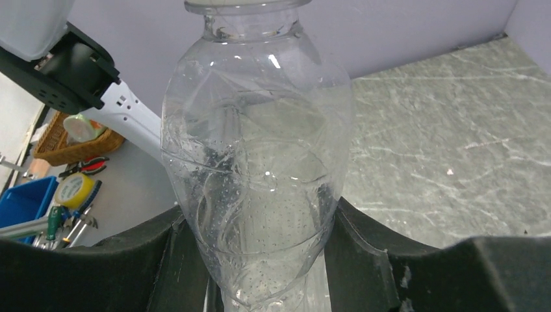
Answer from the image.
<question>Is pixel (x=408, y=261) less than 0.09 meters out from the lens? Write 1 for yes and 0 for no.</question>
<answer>1</answer>
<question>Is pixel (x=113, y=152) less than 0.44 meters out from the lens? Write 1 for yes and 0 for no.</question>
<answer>0</answer>
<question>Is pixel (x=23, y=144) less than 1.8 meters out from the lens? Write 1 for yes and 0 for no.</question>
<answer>0</answer>
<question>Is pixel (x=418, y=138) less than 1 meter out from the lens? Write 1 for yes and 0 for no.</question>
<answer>1</answer>
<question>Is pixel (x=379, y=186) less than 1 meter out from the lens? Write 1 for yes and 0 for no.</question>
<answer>1</answer>
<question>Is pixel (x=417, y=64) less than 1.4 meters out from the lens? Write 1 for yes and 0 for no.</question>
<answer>1</answer>
